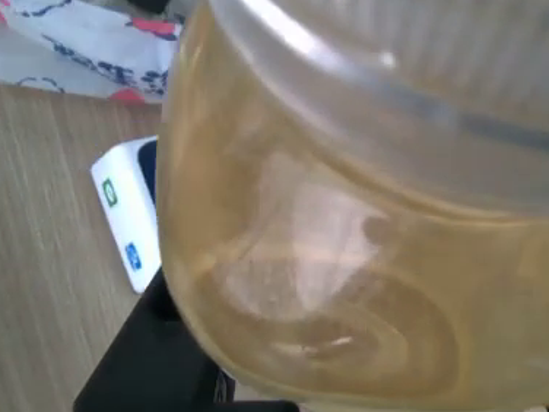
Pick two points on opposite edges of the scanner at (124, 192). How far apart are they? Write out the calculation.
Real span ≈ 8.6 cm
Opposite edges: (123, 144), (126, 271)
Span in the image = sqrt((126 - 123)^2 + (271 - 144)^2) = 127 px
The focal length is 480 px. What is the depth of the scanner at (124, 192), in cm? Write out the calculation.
Depth = focal length * real span / span in the image = 480 * 8.6 / 127 = 32.5 cm
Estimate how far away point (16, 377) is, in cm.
28.2
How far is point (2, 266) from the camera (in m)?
0.29
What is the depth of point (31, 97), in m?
0.32
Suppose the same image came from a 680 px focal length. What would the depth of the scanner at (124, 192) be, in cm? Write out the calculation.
Depth = focal length * real span / span in the image = 680 * 8.6 / 127 = 46.0 cm
